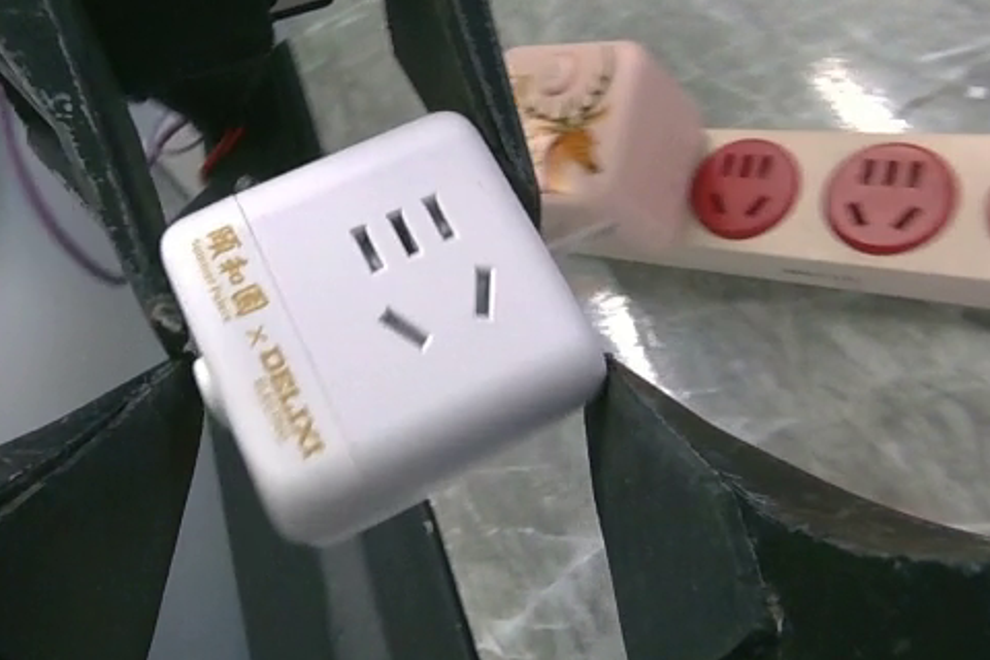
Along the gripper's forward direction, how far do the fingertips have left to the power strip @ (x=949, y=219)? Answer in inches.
3.3 inches.
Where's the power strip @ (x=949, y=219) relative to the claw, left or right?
Right.
